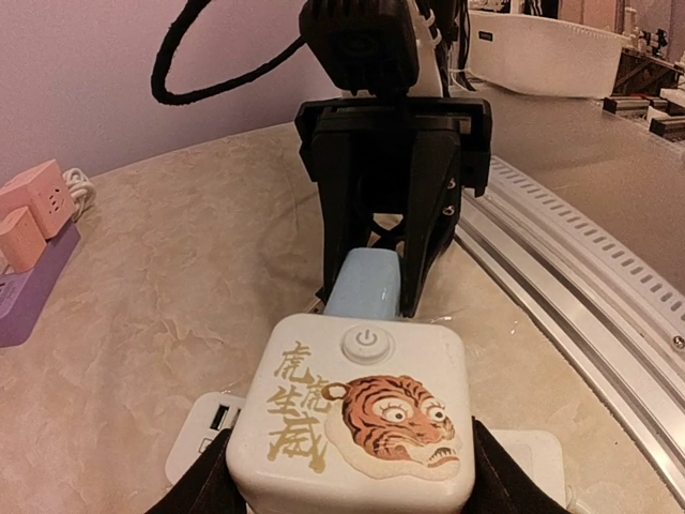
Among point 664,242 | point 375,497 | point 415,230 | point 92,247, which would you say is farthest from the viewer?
point 92,247

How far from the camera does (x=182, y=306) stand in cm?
24.7

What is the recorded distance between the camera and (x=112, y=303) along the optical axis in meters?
0.254

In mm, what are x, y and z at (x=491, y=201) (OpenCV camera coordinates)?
(132, -50, 319)

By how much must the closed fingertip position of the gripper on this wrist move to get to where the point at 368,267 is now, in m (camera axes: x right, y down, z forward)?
(0.009, -0.047, 0.056)

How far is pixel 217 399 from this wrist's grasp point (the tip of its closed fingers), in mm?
84

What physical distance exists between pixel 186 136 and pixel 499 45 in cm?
57.5

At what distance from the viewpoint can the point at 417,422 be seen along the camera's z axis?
0.078 meters

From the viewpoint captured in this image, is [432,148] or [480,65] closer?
[432,148]

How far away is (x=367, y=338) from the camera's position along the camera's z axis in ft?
0.321

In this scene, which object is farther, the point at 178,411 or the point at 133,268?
the point at 133,268

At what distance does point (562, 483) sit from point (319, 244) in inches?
9.08

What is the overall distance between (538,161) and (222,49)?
485 mm

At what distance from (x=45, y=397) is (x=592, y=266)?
0.396 m

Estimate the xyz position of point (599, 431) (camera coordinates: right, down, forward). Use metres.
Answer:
(0.130, 0.088, 0.147)

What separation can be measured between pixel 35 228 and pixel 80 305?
0.294 feet

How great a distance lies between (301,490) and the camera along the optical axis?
67 mm

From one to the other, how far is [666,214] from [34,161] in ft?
2.944

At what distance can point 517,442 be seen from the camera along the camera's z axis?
0.126 meters

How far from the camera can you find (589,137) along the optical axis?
0.442 m

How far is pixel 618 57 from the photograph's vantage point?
54.2 cm

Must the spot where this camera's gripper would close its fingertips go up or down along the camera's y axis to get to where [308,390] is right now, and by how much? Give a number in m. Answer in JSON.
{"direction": "up", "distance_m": 0.019}

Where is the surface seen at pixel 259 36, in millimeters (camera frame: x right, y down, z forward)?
(-133, -349, 519)

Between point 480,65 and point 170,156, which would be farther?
point 480,65

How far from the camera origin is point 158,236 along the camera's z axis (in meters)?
0.324

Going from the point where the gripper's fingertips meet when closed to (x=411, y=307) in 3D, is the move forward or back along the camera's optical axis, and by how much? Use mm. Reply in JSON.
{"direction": "forward", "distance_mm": 57}

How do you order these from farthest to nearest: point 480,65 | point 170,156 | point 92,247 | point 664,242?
point 480,65, point 170,156, point 92,247, point 664,242
